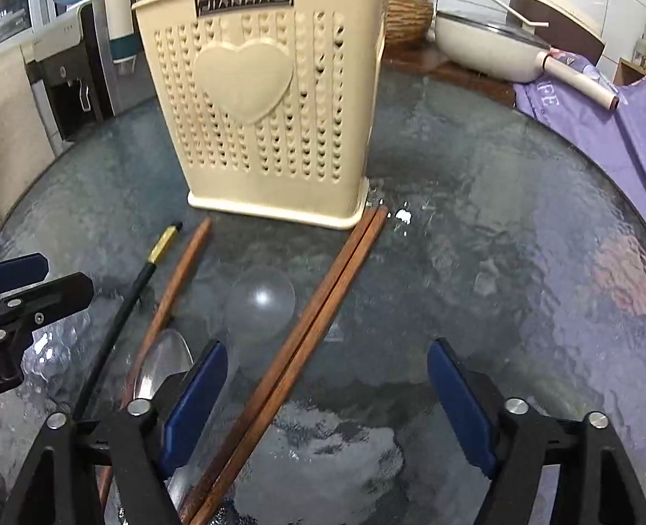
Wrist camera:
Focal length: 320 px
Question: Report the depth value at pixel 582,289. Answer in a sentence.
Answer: The estimated depth of pixel 582,289 from the camera is 176 mm.

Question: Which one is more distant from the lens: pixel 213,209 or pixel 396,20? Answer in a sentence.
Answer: Of the two, pixel 213,209 and pixel 396,20, the farther is pixel 396,20.

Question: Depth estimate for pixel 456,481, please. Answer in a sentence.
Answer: Measured from the camera, pixel 456,481 is 109 mm away.

